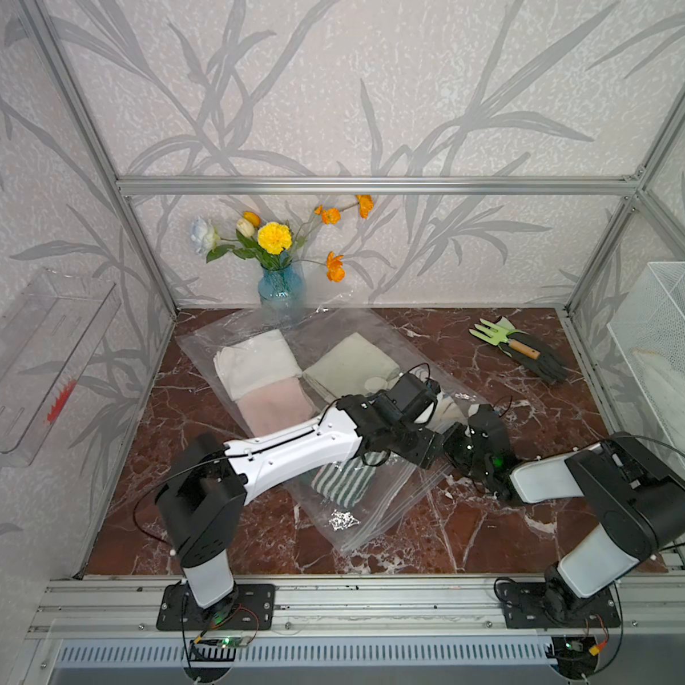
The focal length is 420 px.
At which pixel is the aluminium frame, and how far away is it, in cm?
(638, 192), 95.6 cm
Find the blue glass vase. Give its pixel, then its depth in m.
(278, 289), 1.128 m
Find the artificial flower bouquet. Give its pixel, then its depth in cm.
(272, 244), 92.3 cm
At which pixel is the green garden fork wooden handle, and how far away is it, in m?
(516, 345), 1.117 m
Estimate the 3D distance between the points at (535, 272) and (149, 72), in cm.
103.2
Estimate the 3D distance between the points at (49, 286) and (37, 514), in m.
0.417
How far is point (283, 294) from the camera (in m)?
1.110
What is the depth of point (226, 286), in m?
1.216
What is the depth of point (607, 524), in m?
0.495
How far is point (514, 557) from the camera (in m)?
0.809
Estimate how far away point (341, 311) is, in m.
1.214
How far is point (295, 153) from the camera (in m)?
0.927
